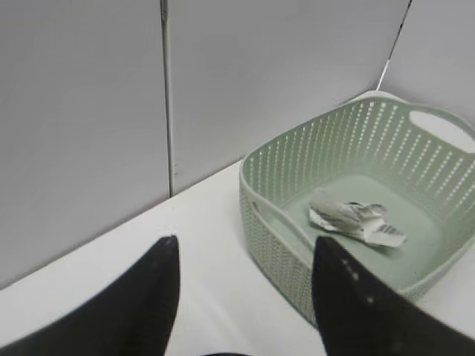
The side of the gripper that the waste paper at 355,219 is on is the right.
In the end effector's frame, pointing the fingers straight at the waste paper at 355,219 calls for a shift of 10 cm to the right and 9 cm down.
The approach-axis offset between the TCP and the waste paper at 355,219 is 18 cm.
